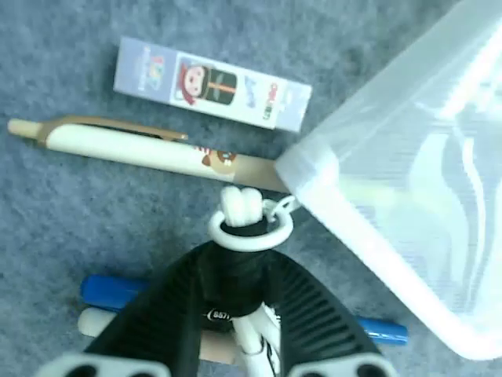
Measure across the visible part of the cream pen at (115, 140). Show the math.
Actual size ~ 9.5 cm
Endpoints: (9, 120), (276, 171)
Size in the image = sqrt((276 - 9)**2 + (171 - 120)**2) = 272 px
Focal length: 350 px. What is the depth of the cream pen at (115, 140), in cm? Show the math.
Distance = focal length * actual size / size in the image = 350 * 9.5 / 272 = 12.2 cm
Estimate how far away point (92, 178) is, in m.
0.134
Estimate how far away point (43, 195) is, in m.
0.135
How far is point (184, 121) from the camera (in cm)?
13.0
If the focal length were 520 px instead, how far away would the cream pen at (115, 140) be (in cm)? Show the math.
Distance = focal length * actual size / size in the image = 520 * 9.5 / 272 = 18.2 cm
